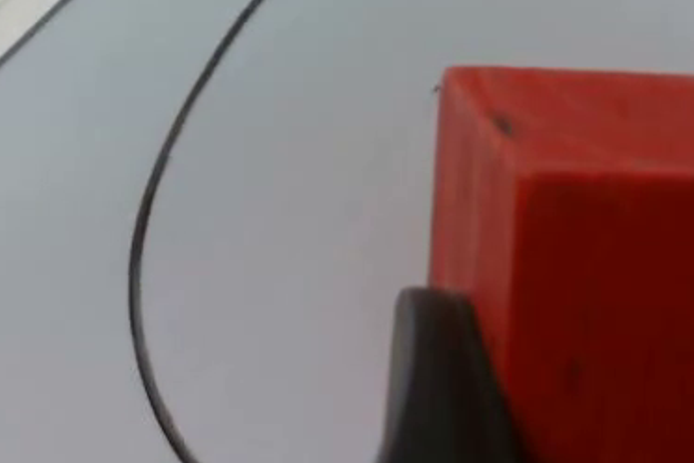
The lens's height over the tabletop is 6.5 inches.
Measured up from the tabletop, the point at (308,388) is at 0.0 inches.
